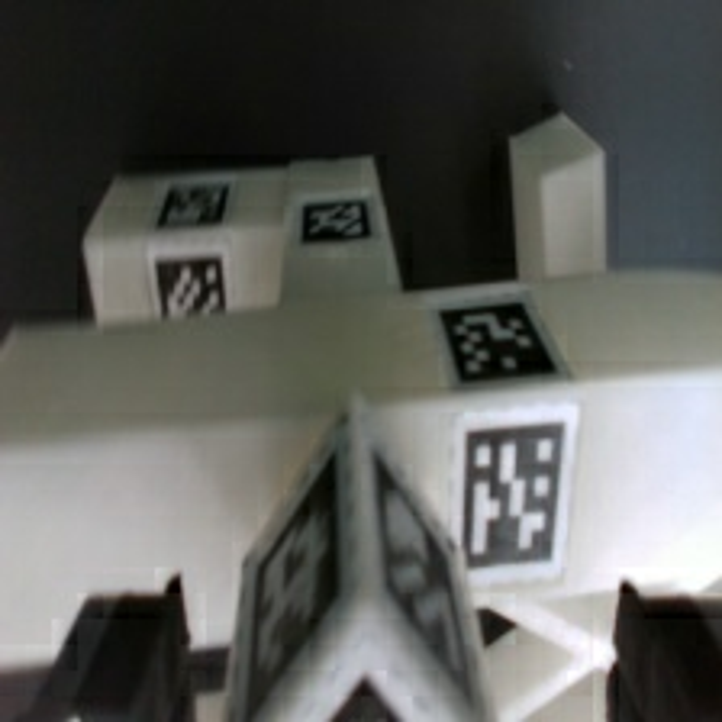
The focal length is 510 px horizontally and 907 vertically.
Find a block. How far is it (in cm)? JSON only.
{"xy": [356, 604], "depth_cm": 6.1}
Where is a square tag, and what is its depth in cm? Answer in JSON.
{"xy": [185, 204], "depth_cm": 16.0}
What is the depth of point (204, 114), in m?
0.174
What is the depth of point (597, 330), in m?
0.106
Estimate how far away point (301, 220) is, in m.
0.148
